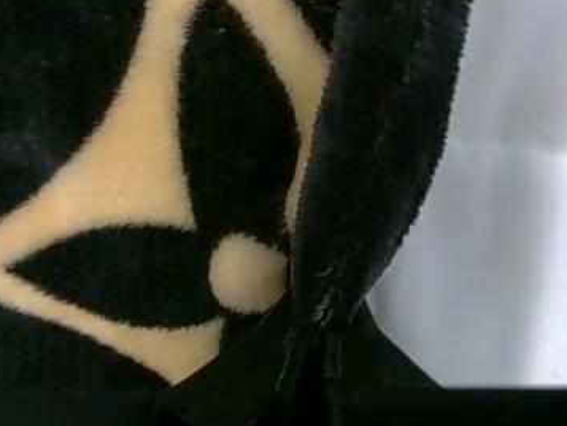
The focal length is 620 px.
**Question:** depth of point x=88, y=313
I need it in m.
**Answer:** 0.178 m.

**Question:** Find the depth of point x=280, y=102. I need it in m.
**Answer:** 0.155 m.

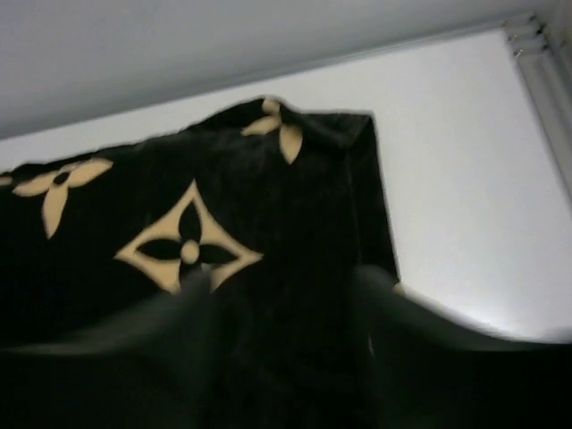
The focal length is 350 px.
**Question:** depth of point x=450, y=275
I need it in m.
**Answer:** 0.384 m.

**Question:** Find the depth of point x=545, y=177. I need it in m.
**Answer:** 0.401 m.

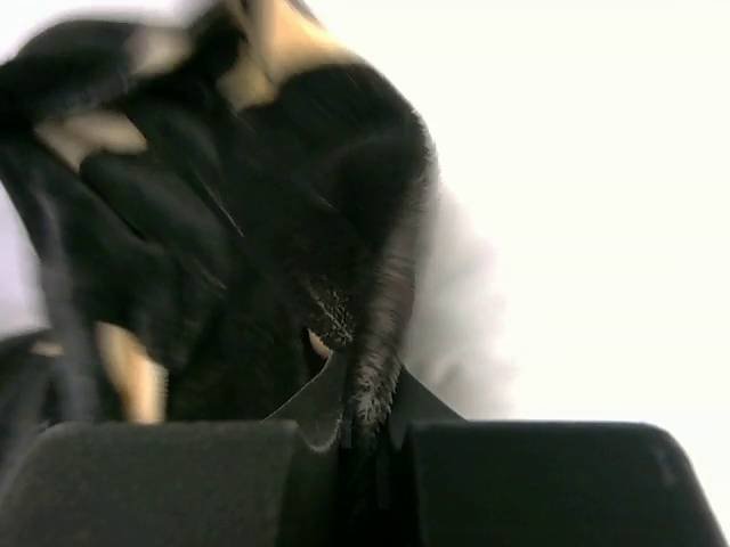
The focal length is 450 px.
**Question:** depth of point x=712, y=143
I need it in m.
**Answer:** 0.203 m.

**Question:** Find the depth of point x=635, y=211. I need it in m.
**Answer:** 0.209 m.

